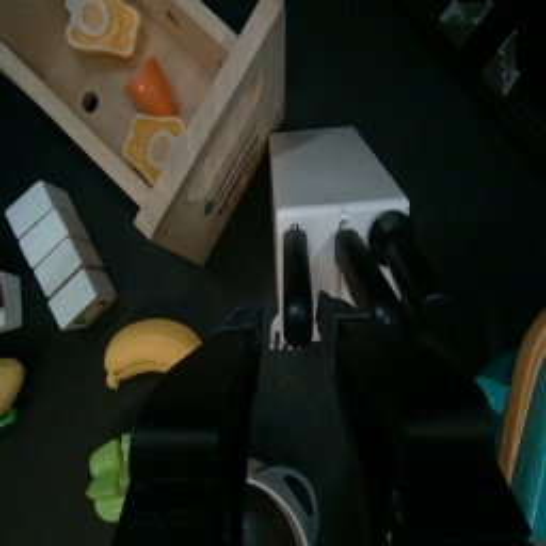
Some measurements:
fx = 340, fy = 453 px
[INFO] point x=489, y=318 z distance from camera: 30.1 cm
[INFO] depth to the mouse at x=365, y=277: Mouse not visible
